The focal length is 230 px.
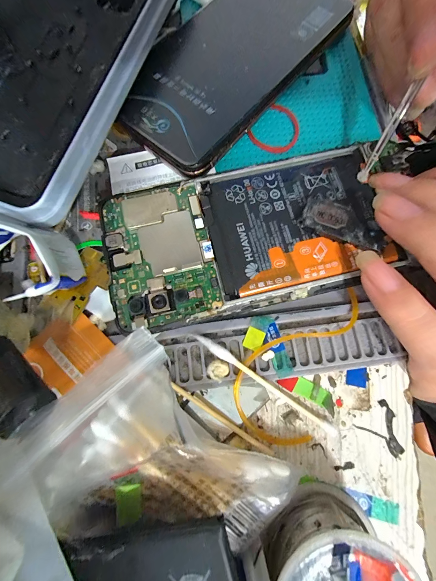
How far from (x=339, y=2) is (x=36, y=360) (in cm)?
26.9

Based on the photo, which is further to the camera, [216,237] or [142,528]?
[216,237]

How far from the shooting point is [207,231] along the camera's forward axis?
117mm

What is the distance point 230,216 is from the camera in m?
0.117

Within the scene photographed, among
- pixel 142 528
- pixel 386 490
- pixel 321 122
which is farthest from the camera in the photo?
pixel 321 122

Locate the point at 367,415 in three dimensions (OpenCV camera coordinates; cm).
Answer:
(7.3, 6.1, 11.5)

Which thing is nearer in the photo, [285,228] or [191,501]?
[191,501]

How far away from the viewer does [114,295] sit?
110 millimetres

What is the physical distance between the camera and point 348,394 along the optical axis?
117mm

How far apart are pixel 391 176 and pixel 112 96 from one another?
144 millimetres

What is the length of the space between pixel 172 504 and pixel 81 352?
73 mm

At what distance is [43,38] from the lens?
4.82 inches

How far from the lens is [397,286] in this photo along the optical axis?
0.092m

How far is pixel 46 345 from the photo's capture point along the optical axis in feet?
0.369

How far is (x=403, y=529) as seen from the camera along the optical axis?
0.105 meters

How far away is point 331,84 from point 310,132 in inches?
1.52

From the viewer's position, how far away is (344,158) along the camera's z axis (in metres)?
0.123

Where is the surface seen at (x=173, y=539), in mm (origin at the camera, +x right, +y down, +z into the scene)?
(-14, 76, 71)

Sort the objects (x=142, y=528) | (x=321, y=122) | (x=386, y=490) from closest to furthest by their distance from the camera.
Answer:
(x=142, y=528) < (x=386, y=490) < (x=321, y=122)

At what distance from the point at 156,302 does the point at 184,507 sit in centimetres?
7.5

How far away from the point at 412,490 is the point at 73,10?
0.294 metres

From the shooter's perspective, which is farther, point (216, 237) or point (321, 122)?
point (321, 122)

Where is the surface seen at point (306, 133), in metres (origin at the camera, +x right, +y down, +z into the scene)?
(0.052, -0.092, 0.138)
